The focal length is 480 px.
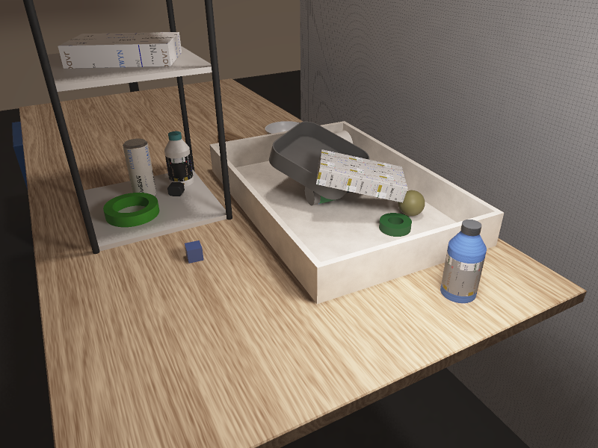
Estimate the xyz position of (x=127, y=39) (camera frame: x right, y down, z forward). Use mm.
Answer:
(-326, -352, 914)

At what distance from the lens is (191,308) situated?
0.800m

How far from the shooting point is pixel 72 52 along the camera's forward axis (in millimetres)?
871

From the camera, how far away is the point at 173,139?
1121mm

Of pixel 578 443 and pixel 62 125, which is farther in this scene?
pixel 578 443

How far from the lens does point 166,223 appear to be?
1020mm

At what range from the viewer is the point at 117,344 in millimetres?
731

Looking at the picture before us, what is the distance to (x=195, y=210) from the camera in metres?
1.069

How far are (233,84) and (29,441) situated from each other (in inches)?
59.30

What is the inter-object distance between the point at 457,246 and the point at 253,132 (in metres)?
0.914

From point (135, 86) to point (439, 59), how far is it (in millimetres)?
1647

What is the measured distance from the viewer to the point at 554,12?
1.119m

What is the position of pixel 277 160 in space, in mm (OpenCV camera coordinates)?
(-47, -139, 1056)

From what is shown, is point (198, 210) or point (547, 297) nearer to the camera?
point (547, 297)

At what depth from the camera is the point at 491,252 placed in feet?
3.060

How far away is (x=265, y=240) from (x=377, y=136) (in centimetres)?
102.0

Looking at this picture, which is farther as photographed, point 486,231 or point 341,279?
point 486,231
